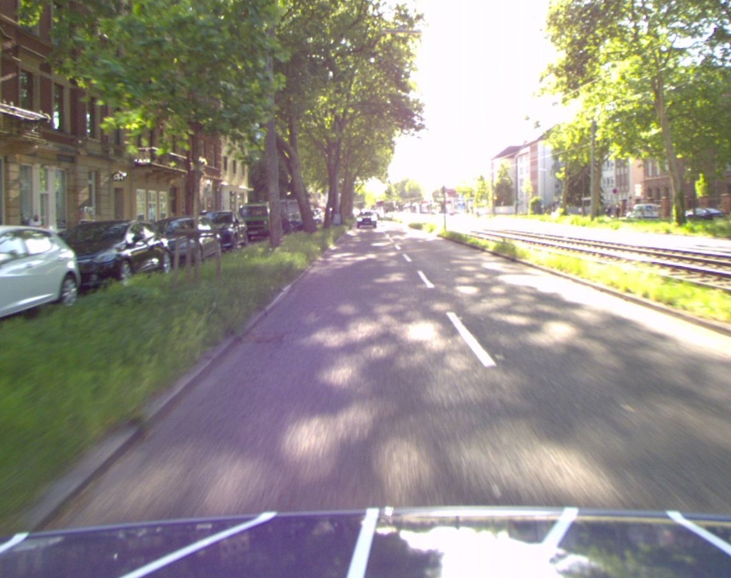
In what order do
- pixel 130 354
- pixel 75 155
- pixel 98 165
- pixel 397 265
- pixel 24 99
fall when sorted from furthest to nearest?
pixel 98 165 > pixel 75 155 > pixel 24 99 > pixel 397 265 > pixel 130 354

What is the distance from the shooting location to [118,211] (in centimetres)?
3171

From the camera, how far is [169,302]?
8365mm

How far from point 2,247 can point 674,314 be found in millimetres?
9384

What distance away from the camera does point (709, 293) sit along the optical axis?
39.2 ft

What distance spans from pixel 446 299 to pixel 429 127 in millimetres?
31411

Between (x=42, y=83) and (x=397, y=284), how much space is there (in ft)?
63.9

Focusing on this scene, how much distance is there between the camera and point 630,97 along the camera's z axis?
131 ft

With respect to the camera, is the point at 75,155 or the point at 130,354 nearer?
the point at 130,354

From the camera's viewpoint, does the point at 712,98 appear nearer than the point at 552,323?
No

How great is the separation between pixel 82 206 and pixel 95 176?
101 inches

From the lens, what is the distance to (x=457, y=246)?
25903 millimetres

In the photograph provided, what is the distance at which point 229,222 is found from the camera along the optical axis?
23272 mm

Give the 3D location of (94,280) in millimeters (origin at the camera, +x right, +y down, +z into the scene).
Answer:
(-5077, -197, 11167)

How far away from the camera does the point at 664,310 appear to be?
8.47 meters

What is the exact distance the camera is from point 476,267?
55.8 feet

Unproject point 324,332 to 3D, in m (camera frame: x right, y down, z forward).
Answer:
(-0.57, 0.58, 8.38)

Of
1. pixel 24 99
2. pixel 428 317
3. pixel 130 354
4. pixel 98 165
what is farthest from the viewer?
pixel 98 165

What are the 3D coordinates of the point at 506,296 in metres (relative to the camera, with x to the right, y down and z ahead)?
(2.76, 0.10, 11.47)

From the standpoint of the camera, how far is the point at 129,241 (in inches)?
491

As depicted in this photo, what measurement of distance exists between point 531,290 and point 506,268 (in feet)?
13.9

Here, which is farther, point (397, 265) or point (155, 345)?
point (397, 265)

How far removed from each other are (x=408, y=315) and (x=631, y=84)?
37.7 meters
